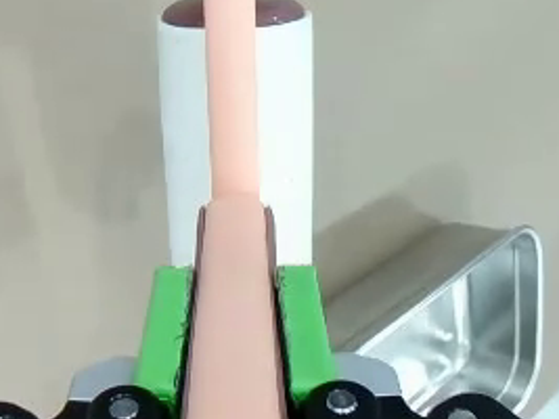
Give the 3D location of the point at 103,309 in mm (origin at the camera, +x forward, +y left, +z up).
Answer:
(301, 70, -41)

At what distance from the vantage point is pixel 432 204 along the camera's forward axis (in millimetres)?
438

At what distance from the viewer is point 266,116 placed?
0.618ft

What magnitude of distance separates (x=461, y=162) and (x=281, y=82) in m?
0.286

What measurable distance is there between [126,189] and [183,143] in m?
0.116

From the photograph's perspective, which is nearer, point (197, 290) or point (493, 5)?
point (197, 290)

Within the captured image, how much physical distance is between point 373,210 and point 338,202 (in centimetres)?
2.9

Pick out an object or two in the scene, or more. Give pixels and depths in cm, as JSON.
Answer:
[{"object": "roll", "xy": [285, 120], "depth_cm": 19.2}]

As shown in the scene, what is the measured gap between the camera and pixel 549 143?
52.6 cm

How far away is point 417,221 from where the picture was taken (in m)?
0.433

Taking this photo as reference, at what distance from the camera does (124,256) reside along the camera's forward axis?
303 mm

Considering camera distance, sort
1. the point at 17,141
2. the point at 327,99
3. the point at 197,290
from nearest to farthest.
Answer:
the point at 197,290 < the point at 17,141 < the point at 327,99

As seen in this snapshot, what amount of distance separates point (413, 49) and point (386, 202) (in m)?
0.084

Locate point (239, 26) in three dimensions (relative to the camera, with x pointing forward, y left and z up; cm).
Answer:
(16.0, 0.8, 3.9)

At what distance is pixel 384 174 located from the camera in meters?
0.404

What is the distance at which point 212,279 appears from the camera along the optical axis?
141 mm

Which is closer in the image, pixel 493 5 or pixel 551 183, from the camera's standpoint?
pixel 493 5

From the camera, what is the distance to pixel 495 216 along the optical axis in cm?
49.1
